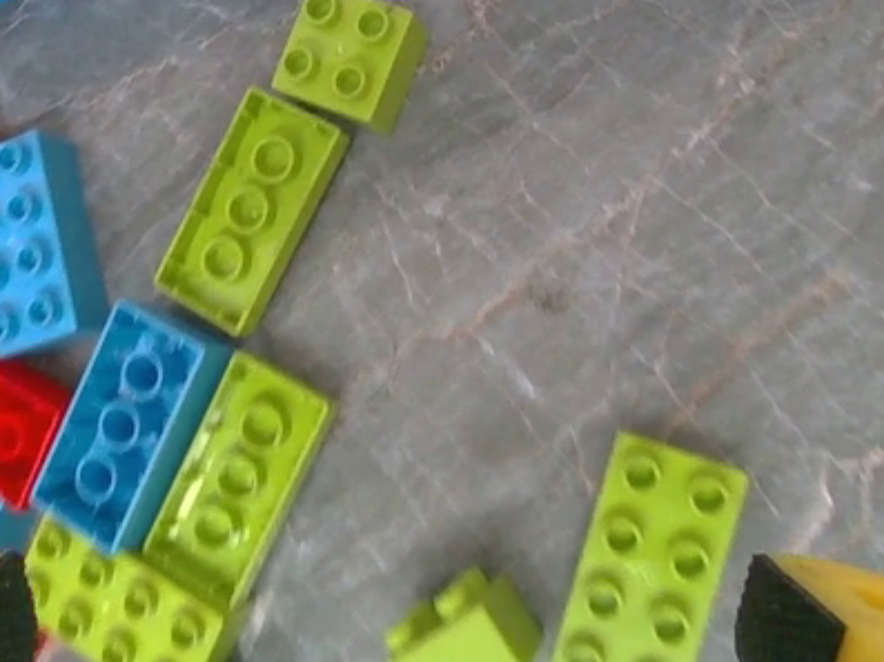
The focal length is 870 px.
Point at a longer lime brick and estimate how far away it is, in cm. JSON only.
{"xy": [651, 576], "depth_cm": 20.9}
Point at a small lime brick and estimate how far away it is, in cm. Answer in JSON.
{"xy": [462, 649], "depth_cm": 20.1}
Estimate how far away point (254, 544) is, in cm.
24.1
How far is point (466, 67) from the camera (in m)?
0.24
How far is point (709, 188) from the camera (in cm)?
22.3
